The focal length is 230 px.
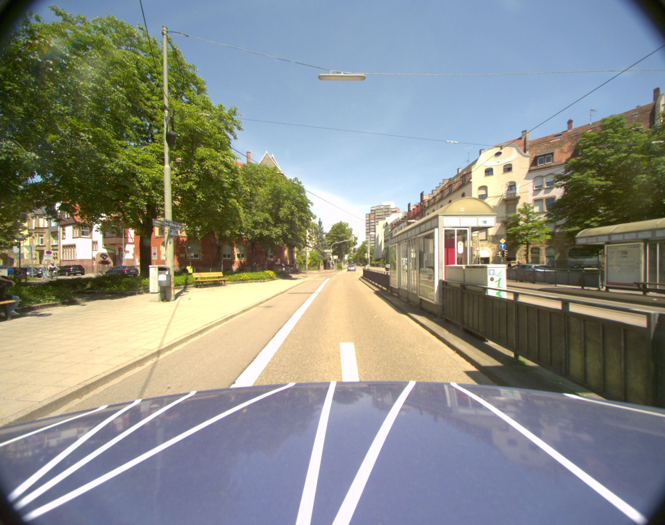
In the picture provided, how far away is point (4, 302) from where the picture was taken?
544 centimetres

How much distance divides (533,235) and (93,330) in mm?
41273

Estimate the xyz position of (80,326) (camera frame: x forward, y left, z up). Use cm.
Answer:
(565, 612, -150)

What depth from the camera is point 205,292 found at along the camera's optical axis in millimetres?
12302

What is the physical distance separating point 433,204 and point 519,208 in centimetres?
2030

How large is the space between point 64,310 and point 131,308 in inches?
62.4

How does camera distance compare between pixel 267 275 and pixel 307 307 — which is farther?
pixel 267 275

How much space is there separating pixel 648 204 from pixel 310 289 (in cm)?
2206

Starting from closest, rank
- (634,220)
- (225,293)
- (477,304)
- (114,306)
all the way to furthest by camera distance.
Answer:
(477,304), (114,306), (225,293), (634,220)

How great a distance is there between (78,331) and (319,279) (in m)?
20.9

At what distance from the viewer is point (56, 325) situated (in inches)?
224

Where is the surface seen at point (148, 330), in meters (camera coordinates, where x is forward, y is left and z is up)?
(5.64, 4.48, -1.58)

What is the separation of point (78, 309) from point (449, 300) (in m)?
11.1

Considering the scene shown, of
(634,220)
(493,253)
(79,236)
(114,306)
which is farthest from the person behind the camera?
(79,236)

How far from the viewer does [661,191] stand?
14708 mm

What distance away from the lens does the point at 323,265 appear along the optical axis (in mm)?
53218

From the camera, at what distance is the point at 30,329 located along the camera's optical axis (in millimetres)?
5361

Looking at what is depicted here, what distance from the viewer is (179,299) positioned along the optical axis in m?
9.92

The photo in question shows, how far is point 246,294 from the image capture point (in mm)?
12079

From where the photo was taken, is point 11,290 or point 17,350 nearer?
point 17,350

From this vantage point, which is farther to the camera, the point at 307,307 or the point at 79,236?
the point at 79,236

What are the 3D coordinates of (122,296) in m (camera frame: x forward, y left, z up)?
(9.71, 8.79, -1.31)

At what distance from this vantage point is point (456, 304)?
475cm
